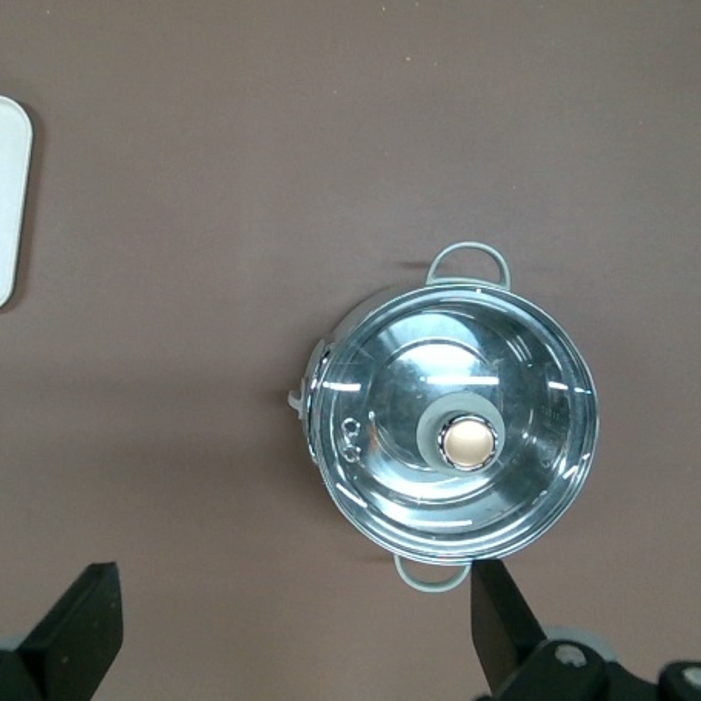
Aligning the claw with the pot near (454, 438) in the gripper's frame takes 10.3 centimetres right and 3.8 centimetres down.
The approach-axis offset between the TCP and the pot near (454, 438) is 28.4 centimetres.
